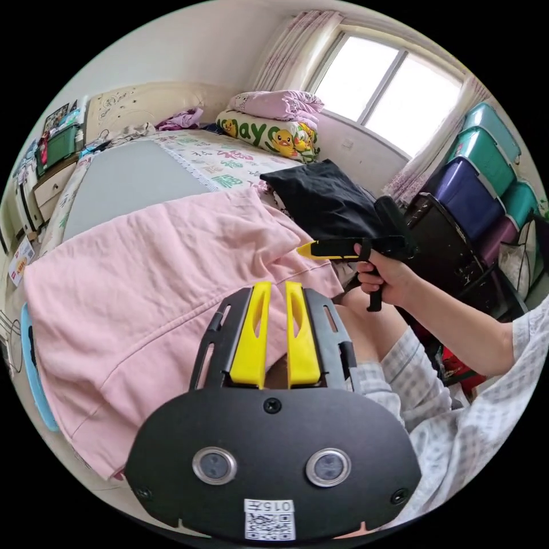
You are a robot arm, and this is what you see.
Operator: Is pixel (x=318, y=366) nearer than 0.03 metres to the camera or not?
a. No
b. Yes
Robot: a. No
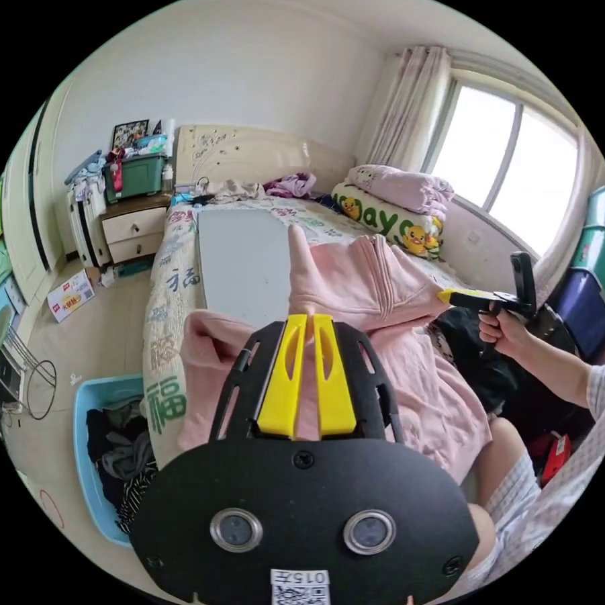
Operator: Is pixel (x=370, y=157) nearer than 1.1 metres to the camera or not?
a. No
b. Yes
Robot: a. No
